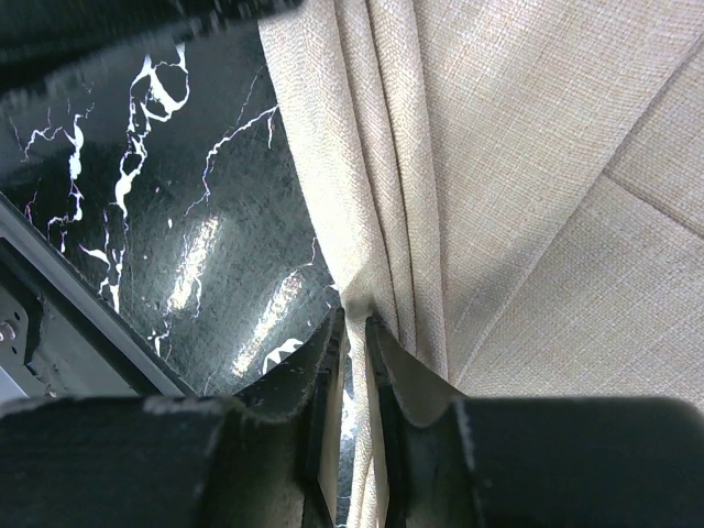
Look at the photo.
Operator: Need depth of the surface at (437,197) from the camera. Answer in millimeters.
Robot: 125 mm.
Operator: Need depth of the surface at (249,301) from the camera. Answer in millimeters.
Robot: 186 mm.
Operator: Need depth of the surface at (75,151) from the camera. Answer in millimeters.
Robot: 205 mm.
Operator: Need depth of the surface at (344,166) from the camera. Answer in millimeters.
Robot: 127 mm.
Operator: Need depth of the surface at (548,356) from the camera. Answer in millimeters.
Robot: 126 mm.
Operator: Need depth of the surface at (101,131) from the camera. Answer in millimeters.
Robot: 192 mm.
